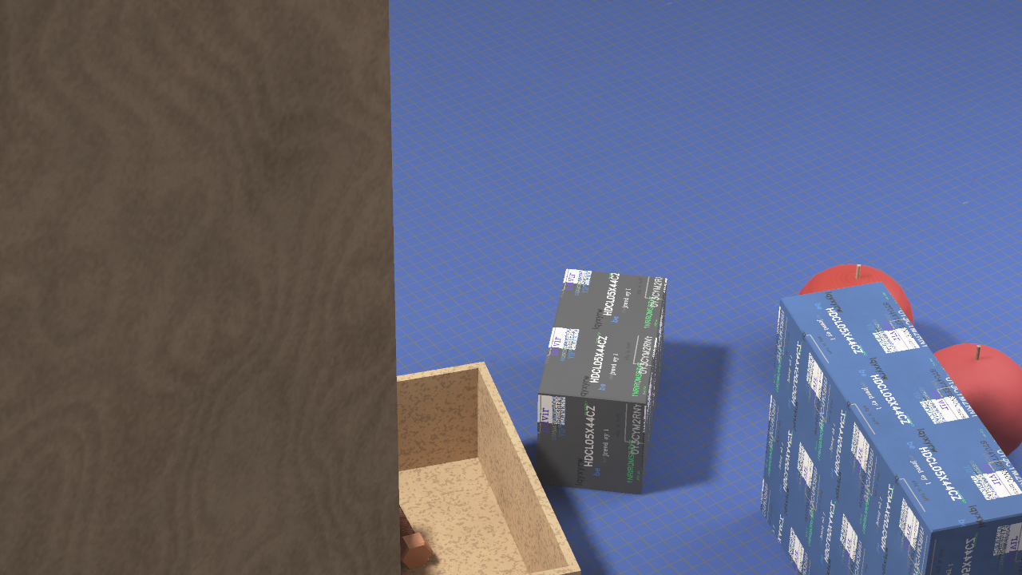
distance camera to the box at (x=601, y=382) (m) = 1.48
the spot at (x=1016, y=461) depth (m) = 1.54
estimated 3D distance, the box at (x=601, y=382) to the spot at (x=543, y=291) (m) = 0.21
distance from the spot at (x=604, y=318) to the spot at (x=411, y=564) (m) = 0.21
the spot at (x=543, y=291) vs the spot at (x=491, y=557) closest = spot at (x=491, y=557)
